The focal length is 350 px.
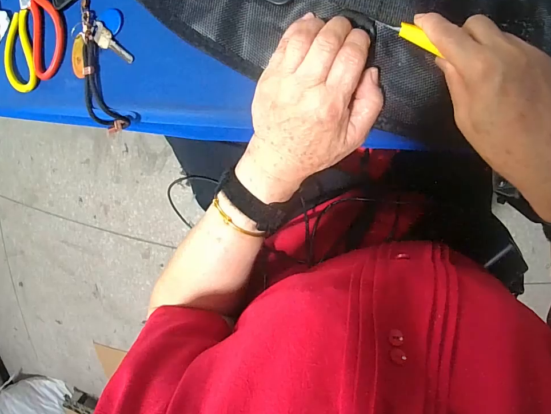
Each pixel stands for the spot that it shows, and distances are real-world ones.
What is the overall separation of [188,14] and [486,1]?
280 millimetres

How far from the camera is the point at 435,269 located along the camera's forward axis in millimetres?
251

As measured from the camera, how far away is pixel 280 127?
282 mm

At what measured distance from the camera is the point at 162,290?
36.4 cm

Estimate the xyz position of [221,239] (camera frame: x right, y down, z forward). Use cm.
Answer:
(-5.1, 3.2, 33.4)

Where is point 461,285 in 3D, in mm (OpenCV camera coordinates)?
(135, 63, 230)

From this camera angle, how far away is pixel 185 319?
0.329m

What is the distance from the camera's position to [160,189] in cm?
115.8

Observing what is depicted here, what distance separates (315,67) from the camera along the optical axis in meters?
0.246

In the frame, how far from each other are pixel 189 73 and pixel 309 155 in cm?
14.1

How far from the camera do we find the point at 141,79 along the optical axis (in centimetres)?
31.8

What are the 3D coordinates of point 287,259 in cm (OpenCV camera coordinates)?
(1.3, 6.4, 42.0)

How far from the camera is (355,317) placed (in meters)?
0.218

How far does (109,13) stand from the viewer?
11.73 inches

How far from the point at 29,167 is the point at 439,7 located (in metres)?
1.560

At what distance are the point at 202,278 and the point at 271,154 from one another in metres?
0.144
